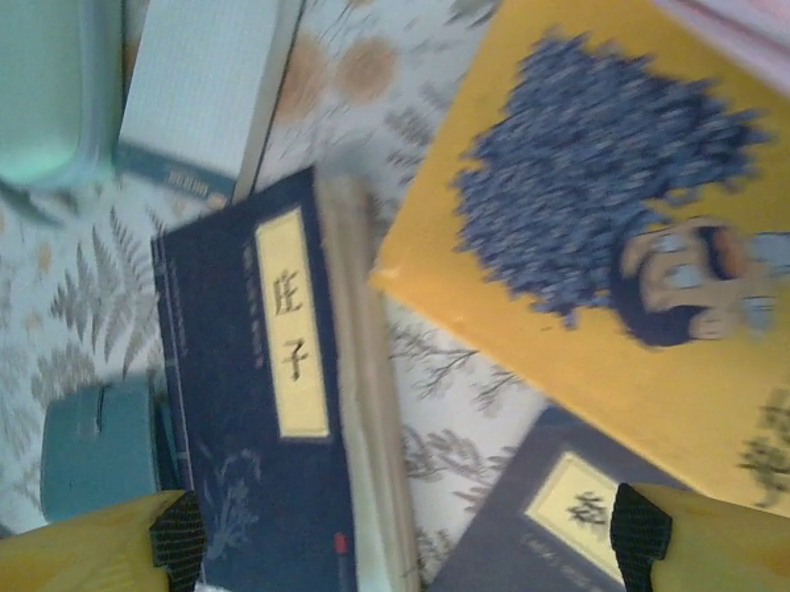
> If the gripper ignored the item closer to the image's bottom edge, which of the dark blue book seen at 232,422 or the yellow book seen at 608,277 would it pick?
the yellow book
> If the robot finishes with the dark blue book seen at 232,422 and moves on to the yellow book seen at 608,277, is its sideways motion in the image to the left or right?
right
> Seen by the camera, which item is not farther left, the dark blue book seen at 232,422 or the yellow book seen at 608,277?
the yellow book
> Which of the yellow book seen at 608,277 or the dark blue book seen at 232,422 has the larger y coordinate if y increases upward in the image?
the yellow book
